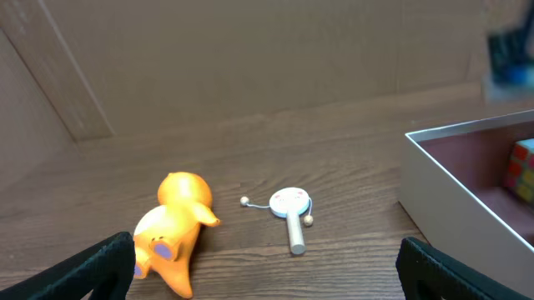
how much do we shift the wrist sideways to center the fingers on the cube
Round it.
27 cm right
Give the lateral move that would center the gripper on the orange toy. Round it.
9 cm left
Please estimate how far the cube lies ahead of the gripper tips along its pointing axis. Round it.
18 cm
